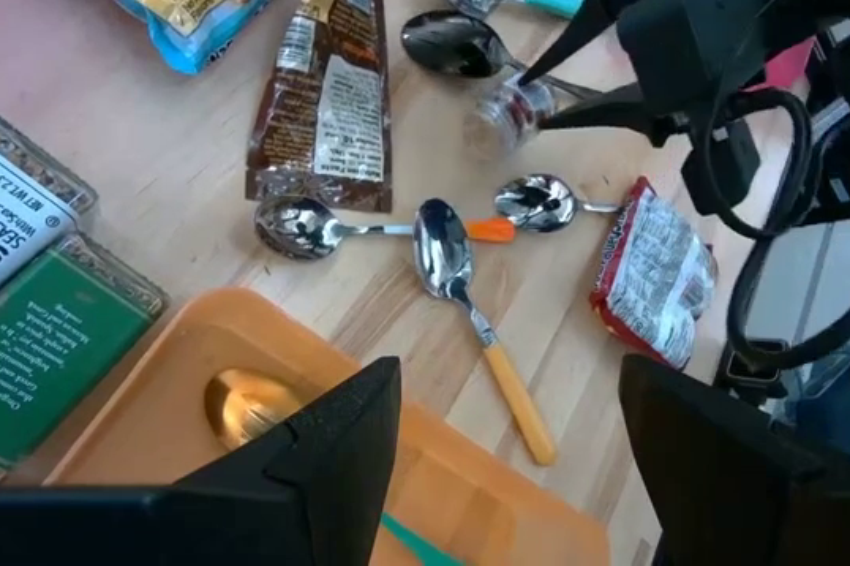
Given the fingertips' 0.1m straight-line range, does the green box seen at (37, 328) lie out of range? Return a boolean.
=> true
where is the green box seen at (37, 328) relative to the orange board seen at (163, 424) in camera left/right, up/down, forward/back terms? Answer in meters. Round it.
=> left: 0.01 / up: 0.05 / back: 0.05
